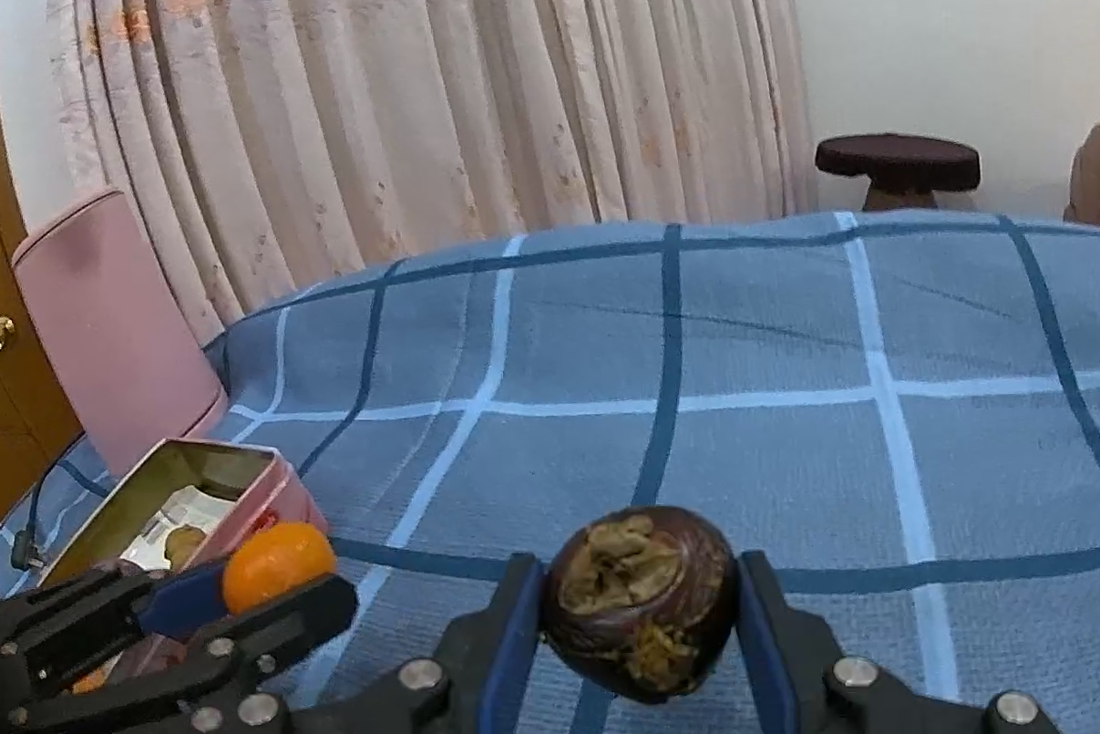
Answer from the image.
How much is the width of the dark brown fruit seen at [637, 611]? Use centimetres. 3.8 centimetres
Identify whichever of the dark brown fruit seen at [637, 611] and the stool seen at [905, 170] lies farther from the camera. the stool
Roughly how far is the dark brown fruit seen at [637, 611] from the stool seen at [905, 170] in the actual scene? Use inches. 77.2 inches
